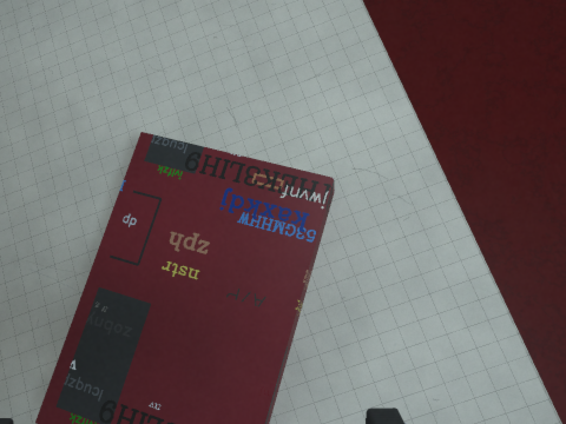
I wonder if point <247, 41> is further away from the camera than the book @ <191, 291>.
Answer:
yep
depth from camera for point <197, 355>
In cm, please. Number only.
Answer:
30.3
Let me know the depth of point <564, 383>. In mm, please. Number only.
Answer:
1120
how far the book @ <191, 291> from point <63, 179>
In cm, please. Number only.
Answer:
13.7
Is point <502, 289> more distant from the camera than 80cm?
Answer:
yep
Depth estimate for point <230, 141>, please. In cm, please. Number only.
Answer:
36.4
